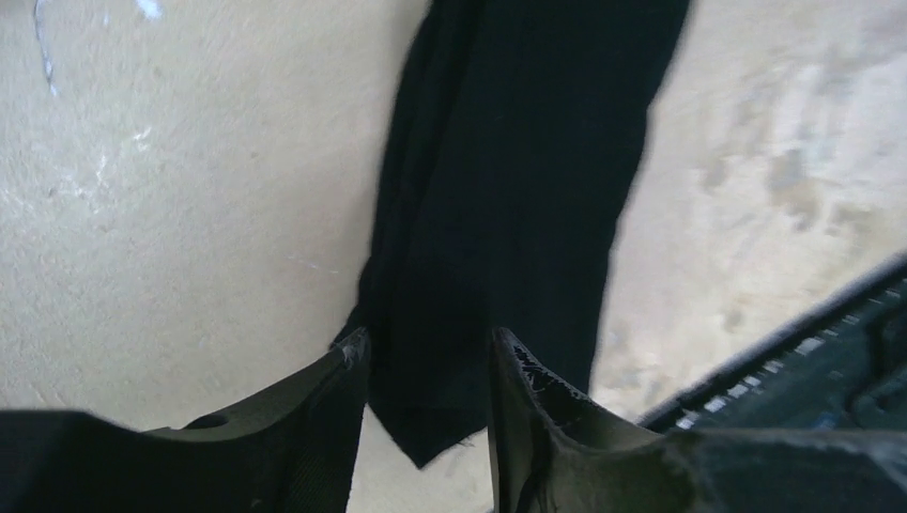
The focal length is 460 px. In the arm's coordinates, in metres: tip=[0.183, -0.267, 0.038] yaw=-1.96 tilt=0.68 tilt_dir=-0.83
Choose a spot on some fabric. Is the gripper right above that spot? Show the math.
Fabric: at (534, 74)
Spot straight below the gripper: (416, 312)
Offset right in the picture ≈ 0.044 m
Offset up in the picture ≈ 0.086 m
Picture right, in the arm's axes = (cos(yaw), sin(yaw)) = (cos(-1.96), sin(-1.96)) = (-0.379, -0.925)
Picture up, in the arm's axes = (-sin(yaw), cos(yaw)) = (0.925, -0.379)
Move = offset right × picture right + offset up × picture up = 0.044 × (-0.379, -0.925) + 0.086 × (0.925, -0.379) = (0.063, -0.073) m
Target = tip + move = (0.183, -0.267) + (0.063, -0.073) = (0.246, -0.340) m
Distance to move = √(0.063² + (-0.073)²) = 0.096 m
Lined up (within 0.02 m)? 0.096 ≥ 0.02, so no
